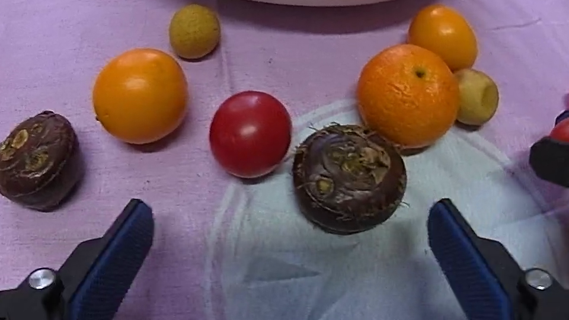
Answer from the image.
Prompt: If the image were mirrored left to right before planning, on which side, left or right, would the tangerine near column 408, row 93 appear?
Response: Left

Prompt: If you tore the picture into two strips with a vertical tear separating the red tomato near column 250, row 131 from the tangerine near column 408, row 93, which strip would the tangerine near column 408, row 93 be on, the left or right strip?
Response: Right

